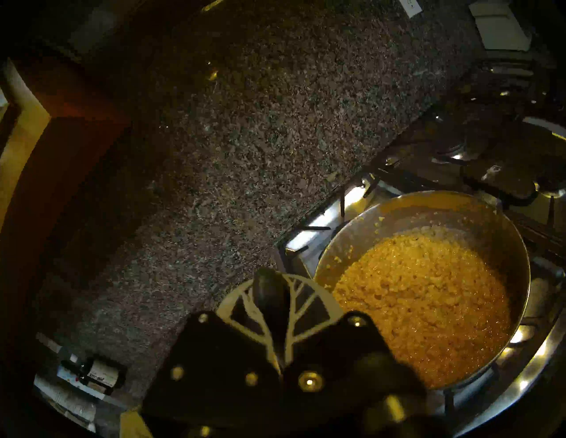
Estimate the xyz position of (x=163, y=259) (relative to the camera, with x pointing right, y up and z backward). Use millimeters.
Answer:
(-311, -115, -556)

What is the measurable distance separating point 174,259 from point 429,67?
91.5cm

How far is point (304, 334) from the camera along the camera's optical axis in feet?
0.243

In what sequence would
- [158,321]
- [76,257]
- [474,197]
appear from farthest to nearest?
[158,321]
[76,257]
[474,197]

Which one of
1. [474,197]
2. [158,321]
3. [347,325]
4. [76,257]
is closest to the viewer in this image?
[347,325]

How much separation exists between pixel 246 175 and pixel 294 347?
48.9cm

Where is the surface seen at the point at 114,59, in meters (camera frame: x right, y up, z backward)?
(-0.341, 0.326, -0.356)

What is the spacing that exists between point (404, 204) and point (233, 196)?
0.397 metres

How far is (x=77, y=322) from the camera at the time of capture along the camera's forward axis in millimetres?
554

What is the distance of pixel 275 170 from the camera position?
1.779ft

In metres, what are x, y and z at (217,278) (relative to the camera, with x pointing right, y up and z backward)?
(-0.182, -0.181, -0.622)

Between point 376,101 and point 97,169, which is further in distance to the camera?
point 376,101

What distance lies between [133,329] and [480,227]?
872 mm

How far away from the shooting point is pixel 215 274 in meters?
0.615

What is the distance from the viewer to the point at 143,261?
543 millimetres

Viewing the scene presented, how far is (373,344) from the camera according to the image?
2.53 inches

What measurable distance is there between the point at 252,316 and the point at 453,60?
90.4 cm

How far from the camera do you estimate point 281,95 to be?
0.477 metres

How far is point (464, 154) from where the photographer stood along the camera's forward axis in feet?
1.197

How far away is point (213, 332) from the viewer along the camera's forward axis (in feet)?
0.237

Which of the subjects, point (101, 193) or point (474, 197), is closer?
point (474, 197)

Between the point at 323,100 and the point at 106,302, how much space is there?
82.0 centimetres

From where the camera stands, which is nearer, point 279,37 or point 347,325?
point 347,325
